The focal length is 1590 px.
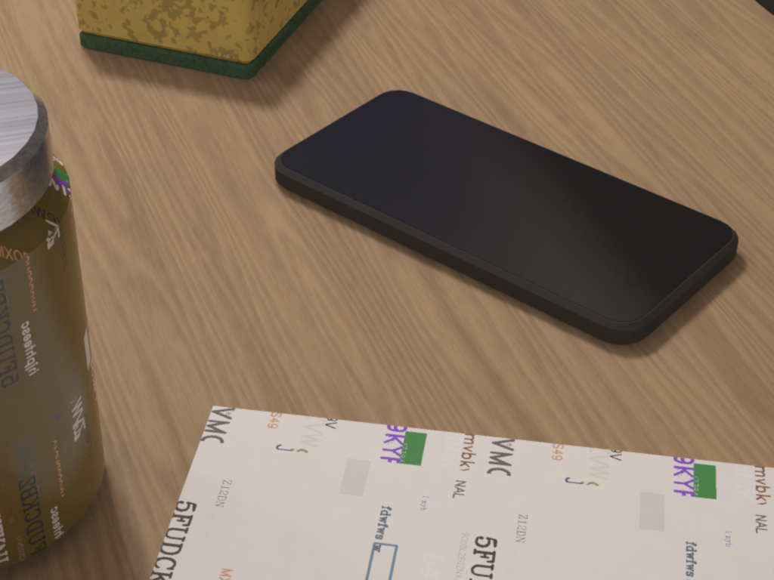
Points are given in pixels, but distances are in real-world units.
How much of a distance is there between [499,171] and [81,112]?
0.15 m

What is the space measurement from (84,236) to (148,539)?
0.14m

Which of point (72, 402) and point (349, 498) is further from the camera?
point (349, 498)

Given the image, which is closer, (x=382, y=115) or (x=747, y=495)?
(x=747, y=495)

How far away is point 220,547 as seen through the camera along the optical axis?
0.39m

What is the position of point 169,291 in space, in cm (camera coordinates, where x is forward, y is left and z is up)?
(47.4, 6.5, -0.1)

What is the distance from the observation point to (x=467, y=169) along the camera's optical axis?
0.52 metres

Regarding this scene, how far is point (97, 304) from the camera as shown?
468mm

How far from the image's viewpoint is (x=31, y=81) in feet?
1.88

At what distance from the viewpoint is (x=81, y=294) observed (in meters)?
0.37

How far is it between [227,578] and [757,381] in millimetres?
161

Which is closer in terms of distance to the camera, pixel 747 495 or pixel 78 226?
pixel 747 495

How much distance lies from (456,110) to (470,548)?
0.699 feet

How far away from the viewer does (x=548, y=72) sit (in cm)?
58.5

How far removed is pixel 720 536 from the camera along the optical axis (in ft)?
1.30

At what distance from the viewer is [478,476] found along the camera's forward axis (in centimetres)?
41.1

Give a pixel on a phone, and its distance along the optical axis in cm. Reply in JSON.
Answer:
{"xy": [511, 214], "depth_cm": 49.4}

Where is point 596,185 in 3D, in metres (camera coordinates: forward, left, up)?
(0.508, -0.067, 0.034)
